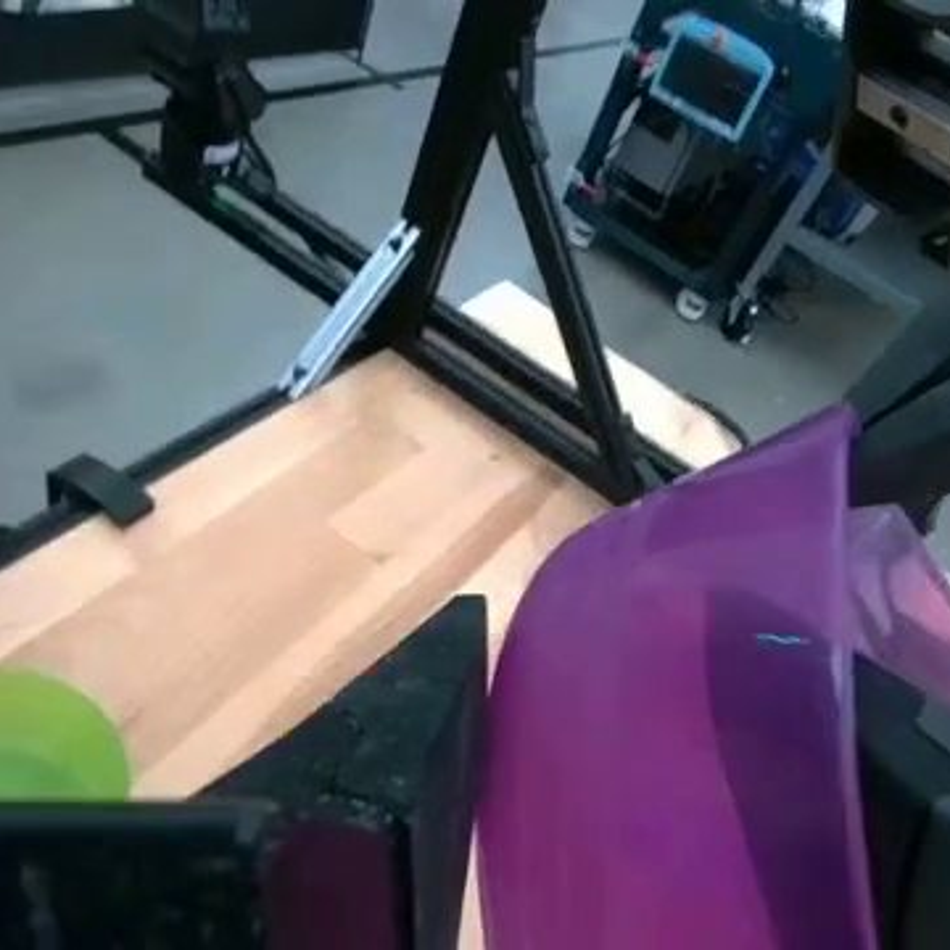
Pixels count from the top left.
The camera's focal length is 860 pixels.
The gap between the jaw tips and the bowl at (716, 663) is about 0.03m.
